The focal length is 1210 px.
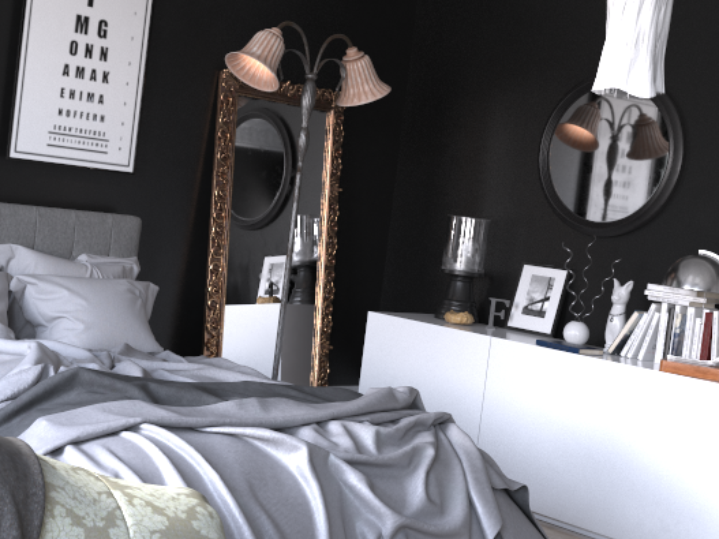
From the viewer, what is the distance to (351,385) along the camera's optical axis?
26.2 ft

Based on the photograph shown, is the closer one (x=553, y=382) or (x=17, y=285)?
(x=17, y=285)

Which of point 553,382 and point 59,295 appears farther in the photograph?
point 553,382

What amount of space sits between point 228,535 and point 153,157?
3.42 meters

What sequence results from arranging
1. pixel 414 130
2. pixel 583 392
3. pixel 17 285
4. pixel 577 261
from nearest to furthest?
1. pixel 17 285
2. pixel 583 392
3. pixel 577 261
4. pixel 414 130

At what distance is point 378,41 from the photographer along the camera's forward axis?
777 centimetres

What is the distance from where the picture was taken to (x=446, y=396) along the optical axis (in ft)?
22.2

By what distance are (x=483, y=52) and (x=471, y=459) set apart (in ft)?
12.0

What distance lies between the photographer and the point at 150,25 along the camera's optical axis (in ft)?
21.2

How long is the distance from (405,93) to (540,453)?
276 cm

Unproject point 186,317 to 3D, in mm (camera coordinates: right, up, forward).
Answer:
(-1002, -277, 6950)

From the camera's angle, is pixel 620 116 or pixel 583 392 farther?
pixel 620 116

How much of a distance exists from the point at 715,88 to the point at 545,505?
2.33 m

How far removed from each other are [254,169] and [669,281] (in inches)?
98.0

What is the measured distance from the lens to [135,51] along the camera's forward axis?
643cm

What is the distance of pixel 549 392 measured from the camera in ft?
20.7

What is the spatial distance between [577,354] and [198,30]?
2.72 m

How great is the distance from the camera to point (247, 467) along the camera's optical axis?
154 inches

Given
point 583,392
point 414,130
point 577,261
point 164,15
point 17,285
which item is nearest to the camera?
point 17,285

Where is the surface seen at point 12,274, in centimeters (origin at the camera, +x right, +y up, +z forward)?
(-171, -3, 584)

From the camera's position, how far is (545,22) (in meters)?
7.26

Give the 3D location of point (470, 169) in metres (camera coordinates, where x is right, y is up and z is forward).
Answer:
(0.68, 0.62, 7.60)

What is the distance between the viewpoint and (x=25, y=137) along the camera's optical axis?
602 centimetres
